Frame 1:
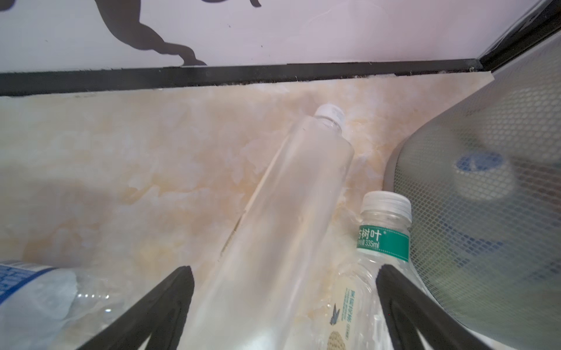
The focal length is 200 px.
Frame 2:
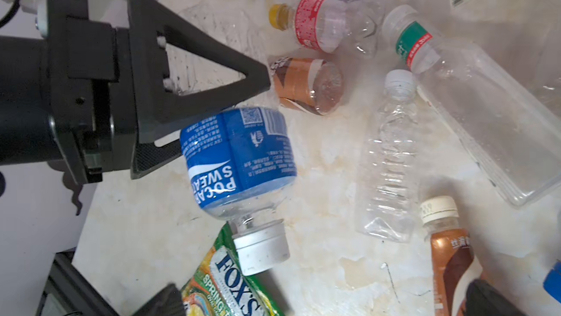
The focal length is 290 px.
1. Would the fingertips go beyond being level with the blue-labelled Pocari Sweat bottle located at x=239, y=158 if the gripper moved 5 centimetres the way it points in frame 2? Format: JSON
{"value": false}
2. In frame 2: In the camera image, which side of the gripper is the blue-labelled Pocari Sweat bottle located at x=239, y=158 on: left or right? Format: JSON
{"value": "left"}
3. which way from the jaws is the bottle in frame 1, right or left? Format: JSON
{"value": "left"}
